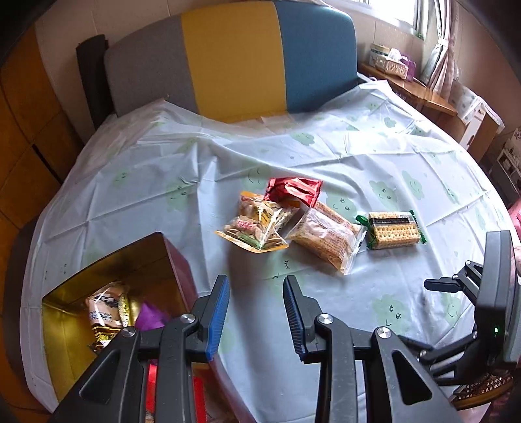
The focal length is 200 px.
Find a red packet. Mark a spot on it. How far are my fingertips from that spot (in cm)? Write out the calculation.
Where the fingertips would meet: at (255, 279), depth: about 13.1 cm
Red packet: at (293, 189), depth: about 24.8 cm
Forward = object depth - fingertip depth = 24.8 - 13.1 = 11.7 cm
Right of the fingertips: about 4.8 cm
Down from the fingertips: about -8.3 cm
Distance = sqrt(forward^2 + right^2 + down^2) = sqrt(11.7^2 + 4.8^2 + (-8.3)^2) = 15.1 cm
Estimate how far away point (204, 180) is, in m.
0.29
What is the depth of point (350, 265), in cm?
21.7
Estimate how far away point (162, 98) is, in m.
0.59
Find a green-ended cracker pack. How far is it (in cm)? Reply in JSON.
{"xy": [392, 230], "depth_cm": 22.3}
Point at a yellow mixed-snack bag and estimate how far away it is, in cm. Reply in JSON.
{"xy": [258, 223], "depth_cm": 22.1}
